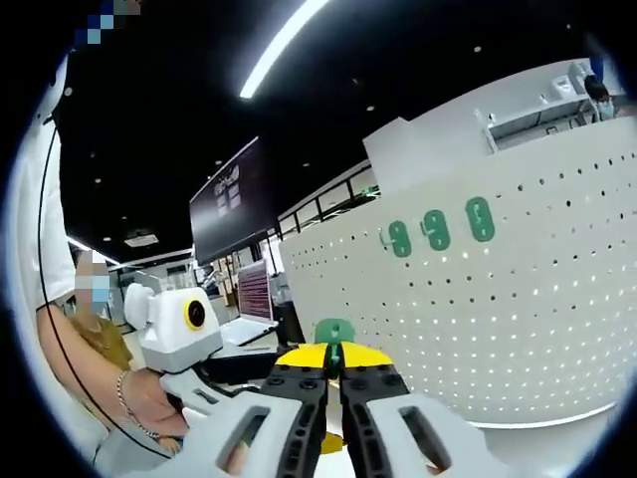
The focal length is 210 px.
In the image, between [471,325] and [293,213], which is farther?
[293,213]

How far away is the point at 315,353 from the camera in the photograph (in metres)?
0.092

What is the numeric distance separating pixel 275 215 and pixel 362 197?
3535 millimetres

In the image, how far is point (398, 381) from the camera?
0.210 feet

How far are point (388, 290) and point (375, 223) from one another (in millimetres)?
93

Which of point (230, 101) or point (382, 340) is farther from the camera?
point (230, 101)

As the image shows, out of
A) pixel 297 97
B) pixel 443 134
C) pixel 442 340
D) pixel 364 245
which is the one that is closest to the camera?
pixel 442 340

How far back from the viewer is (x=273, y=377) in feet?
0.215

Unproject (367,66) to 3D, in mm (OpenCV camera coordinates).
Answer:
(411, -1982, 1681)

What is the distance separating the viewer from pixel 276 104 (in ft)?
6.752

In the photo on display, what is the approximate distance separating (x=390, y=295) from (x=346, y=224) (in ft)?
0.398

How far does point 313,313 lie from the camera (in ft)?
1.421

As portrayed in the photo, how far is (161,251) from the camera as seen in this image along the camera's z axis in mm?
4393

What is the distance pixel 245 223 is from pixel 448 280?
647 mm

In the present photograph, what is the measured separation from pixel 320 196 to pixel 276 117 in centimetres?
254.8

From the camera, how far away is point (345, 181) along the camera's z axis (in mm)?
4146

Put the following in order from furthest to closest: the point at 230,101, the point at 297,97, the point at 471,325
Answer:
the point at 297,97, the point at 230,101, the point at 471,325

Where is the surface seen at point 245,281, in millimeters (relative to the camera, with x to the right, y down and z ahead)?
(-389, 166, 897)

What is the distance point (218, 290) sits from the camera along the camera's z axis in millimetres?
4361

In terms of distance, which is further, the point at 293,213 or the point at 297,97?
the point at 293,213

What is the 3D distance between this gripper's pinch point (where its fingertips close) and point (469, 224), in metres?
0.161

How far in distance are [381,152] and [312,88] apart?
4.530 ft

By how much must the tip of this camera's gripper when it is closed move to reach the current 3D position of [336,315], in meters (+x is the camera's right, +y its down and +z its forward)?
(0.000, 0.073, 0.244)

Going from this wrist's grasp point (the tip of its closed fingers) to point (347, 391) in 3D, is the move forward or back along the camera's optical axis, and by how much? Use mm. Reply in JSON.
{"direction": "back", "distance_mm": 67}

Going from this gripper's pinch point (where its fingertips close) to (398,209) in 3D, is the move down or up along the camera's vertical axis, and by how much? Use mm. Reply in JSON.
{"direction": "up", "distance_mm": 98}

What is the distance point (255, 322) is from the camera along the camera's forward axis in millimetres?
802

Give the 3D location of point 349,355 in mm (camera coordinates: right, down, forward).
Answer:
(9, 54, 93)
